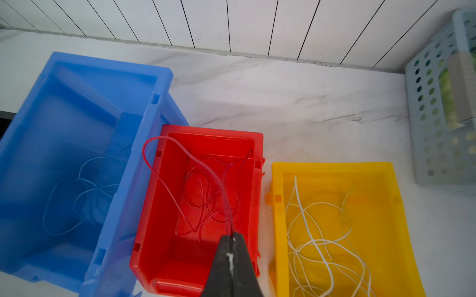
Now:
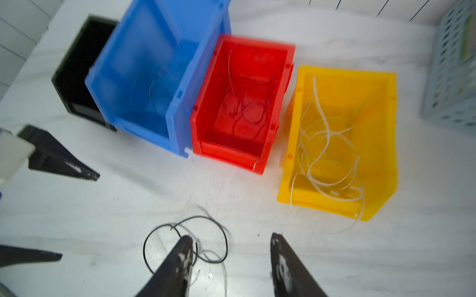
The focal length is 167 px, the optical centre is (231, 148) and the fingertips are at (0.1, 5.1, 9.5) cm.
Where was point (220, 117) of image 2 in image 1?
[180, 221]
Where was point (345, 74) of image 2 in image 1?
[331, 168]
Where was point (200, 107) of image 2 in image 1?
[144, 241]
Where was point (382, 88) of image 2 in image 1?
[379, 182]
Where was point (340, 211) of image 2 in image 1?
out of view
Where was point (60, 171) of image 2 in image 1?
out of view
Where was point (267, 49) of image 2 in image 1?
[228, 139]
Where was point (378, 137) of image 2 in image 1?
[390, 248]
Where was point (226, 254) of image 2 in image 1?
out of view
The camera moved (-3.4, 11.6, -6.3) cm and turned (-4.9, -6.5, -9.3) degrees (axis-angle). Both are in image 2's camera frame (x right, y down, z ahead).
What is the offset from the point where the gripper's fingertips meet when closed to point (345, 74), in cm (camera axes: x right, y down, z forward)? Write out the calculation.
Same point in image 1: (331, 168)
Lens distortion: small
Without the rotation = (331, 168) rotated by (4.9, 6.5, 9.3) degrees = (353, 173)
Shift in y = 173 - 74 = 99 px
Pixels from centre = 173 - 148 = 25 px
Depth = (focal length · move down - pixels from centre · move ahead) / shift = (167 · 11.6 - 25 · (-6.3)) / 99 = (1937.2 - (-157.5)) / 99 = 2094.7 / 99 = 21.2 cm
Right of the camera ≈ 14.7 cm
Down from the camera ≈ -8.8 cm
From the fingertips = (right, down, depth) - fingertips = (14.7, -8.8, 21.2) - (0.1, 5.1, 9.5) = (14.6, -13.9, 11.7) cm
Is that point where the fingertips would close? no
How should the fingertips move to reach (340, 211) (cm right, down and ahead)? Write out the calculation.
Same point in image 1: out of view, so can't triangulate
Depth by eye ≈ 22.8 cm
Right of the camera ≈ 15.1 cm
Down from the camera ≈ 8.0 cm
From the fingertips = (right, down, depth) - fingertips = (15.1, 8.0, 22.8) - (0.1, 5.1, 9.5) = (15.0, 2.9, 13.3) cm
Is that point where the fingertips would close? no
